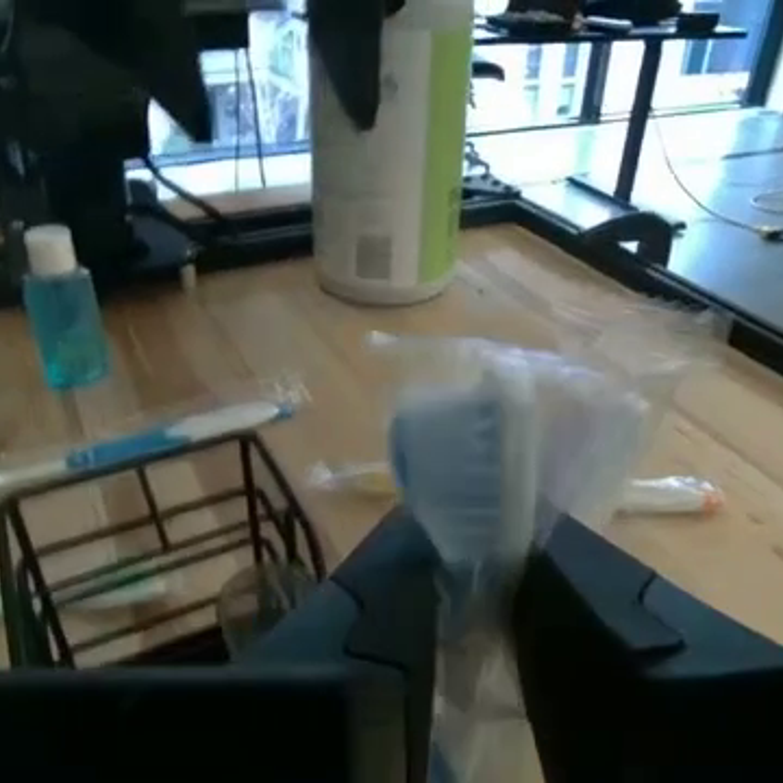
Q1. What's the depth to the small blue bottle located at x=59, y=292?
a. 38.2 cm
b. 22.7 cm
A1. a

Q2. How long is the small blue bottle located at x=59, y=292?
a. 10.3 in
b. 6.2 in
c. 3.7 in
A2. c

